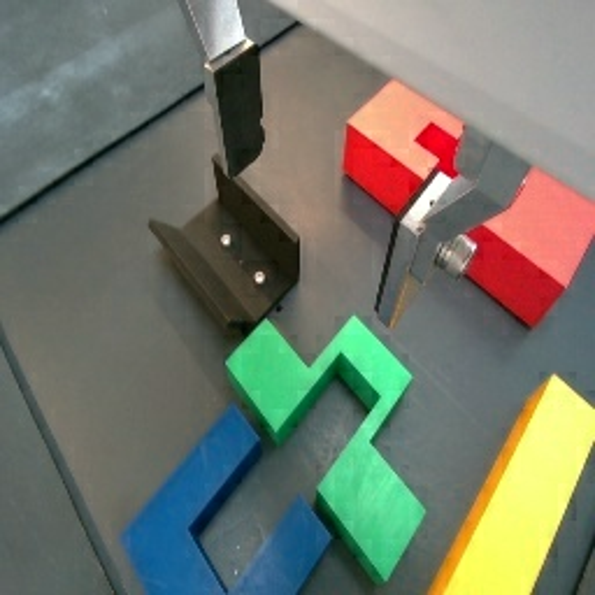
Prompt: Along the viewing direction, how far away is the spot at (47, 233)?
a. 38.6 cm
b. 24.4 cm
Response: a. 38.6 cm

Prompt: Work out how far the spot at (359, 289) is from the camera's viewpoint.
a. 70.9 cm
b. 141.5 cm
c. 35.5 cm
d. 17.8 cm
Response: c. 35.5 cm

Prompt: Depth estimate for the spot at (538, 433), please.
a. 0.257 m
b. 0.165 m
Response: a. 0.257 m

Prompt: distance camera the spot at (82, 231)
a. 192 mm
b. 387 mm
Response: b. 387 mm

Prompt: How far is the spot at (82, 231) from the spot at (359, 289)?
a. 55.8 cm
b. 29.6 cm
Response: b. 29.6 cm

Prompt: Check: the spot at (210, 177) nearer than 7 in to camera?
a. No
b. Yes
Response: a. No

